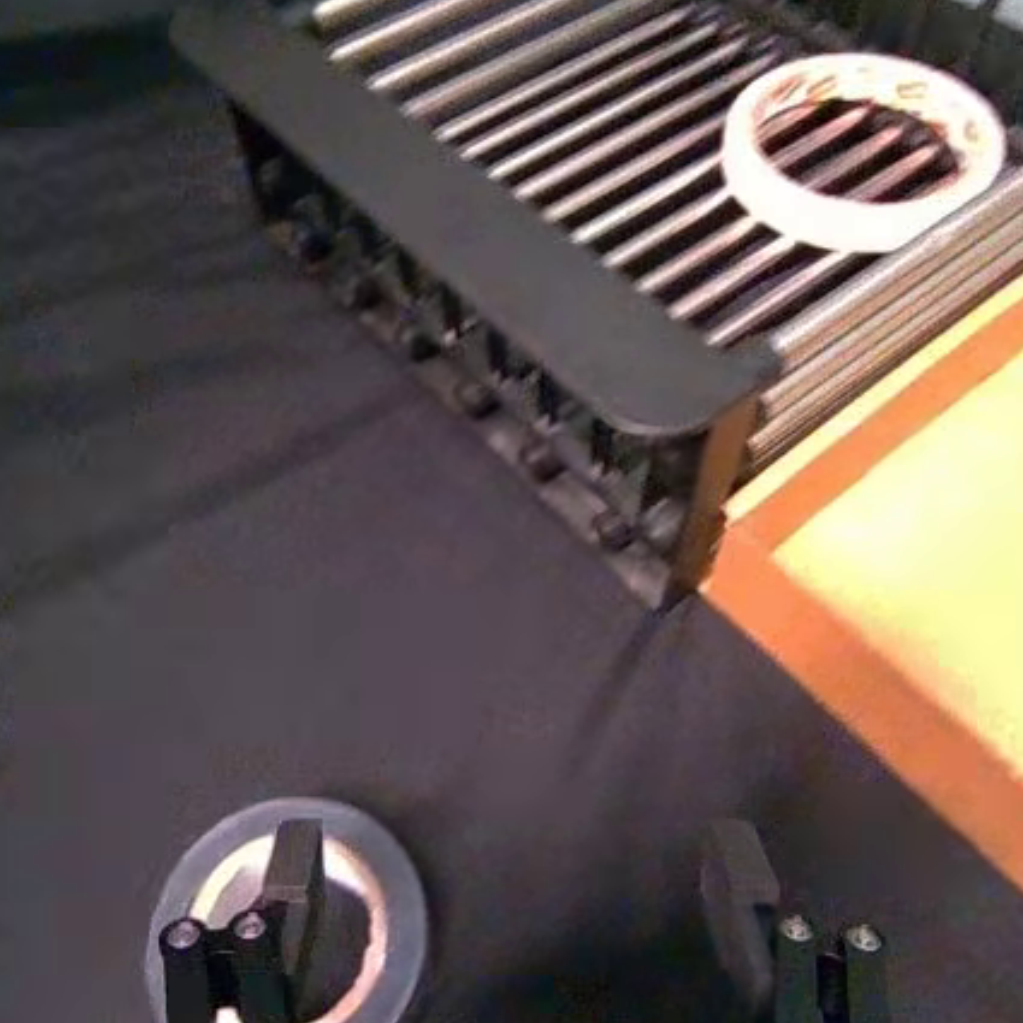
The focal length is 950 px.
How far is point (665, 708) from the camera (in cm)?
24.7
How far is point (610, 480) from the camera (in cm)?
26.4
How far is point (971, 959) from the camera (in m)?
0.211
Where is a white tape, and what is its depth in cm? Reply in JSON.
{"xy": [838, 225], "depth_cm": 31.3}
